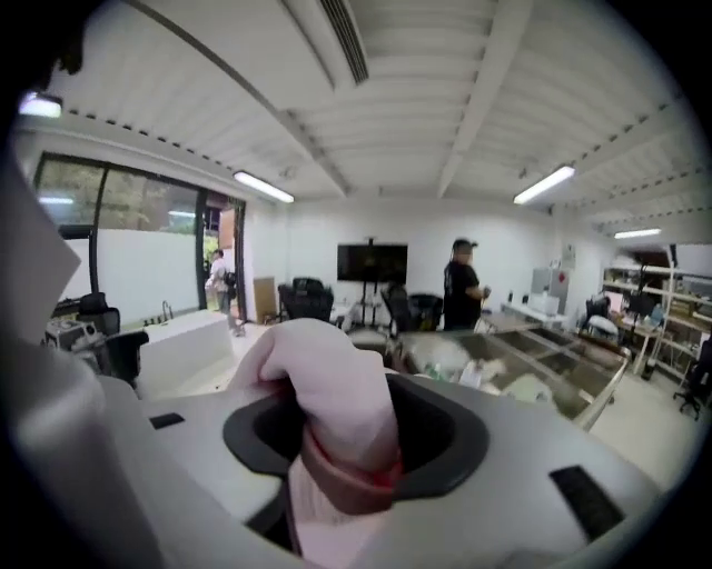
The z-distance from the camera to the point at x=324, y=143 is 68.0 in.
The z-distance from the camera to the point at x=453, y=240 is 112.0 in.
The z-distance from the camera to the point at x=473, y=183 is 91.3 in.
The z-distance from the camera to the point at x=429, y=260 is 117.7 in.
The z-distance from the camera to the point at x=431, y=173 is 90.9 in.
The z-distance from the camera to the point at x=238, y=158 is 69.2 in.
